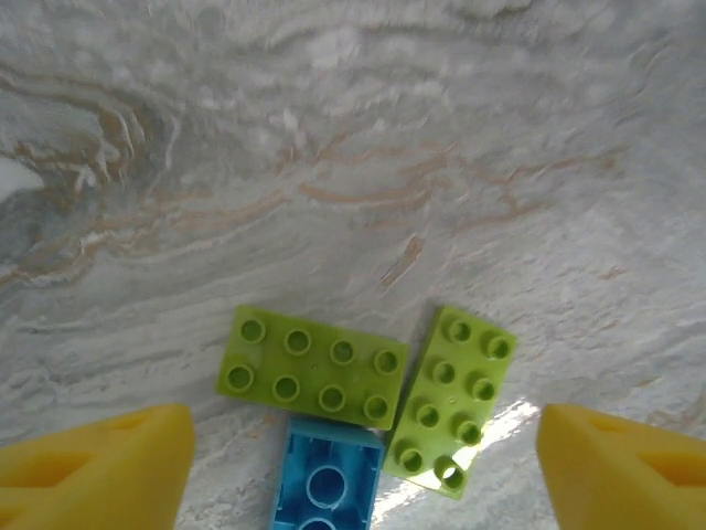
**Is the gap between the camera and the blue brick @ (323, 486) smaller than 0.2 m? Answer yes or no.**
Yes

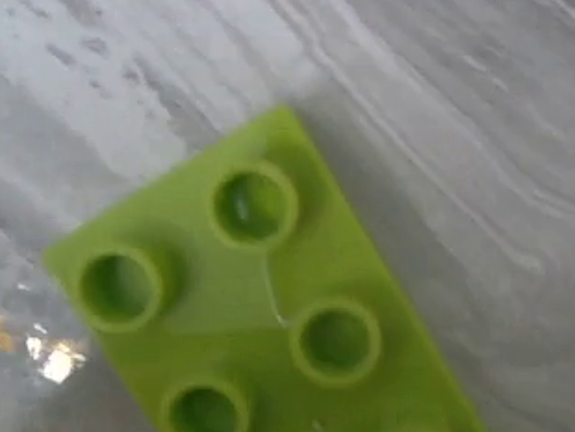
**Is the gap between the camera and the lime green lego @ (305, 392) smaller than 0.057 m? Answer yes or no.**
No

